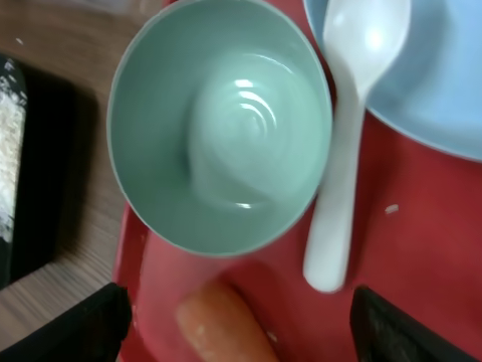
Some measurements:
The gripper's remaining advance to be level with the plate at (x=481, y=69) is 7.5 cm.
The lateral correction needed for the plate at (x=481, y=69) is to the right.
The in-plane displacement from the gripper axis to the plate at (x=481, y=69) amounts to 10.5 cm to the right and 5.7 cm up.
